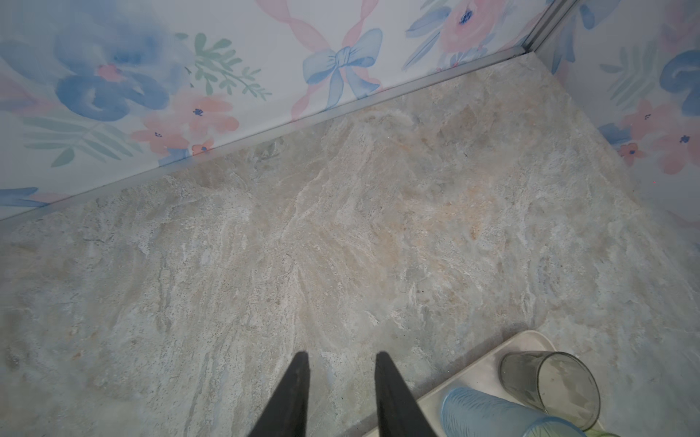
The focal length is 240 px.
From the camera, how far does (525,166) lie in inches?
18.49

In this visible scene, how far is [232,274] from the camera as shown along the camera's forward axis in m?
0.356

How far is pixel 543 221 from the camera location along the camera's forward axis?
435mm

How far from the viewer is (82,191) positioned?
380 mm

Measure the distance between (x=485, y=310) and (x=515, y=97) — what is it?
431mm

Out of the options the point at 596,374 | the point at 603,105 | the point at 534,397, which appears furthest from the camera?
the point at 603,105

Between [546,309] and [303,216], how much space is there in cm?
40.8

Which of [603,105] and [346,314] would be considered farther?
[603,105]

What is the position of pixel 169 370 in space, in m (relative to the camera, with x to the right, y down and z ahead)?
(-0.224, 0.177, 0.312)

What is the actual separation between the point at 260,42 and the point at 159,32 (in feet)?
0.369

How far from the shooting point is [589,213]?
17.71 inches

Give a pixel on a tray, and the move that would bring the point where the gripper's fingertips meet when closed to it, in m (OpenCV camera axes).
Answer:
(531, 341), offset (0.277, 0.116, 0.269)

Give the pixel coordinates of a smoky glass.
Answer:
(549,381)

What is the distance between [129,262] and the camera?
13.65 inches

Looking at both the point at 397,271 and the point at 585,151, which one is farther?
the point at 585,151

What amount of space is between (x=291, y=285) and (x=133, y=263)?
8.79 inches

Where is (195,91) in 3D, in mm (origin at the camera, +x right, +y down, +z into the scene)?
(-207, -170, 340)

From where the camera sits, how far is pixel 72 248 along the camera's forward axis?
345 millimetres

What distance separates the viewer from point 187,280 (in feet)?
1.138
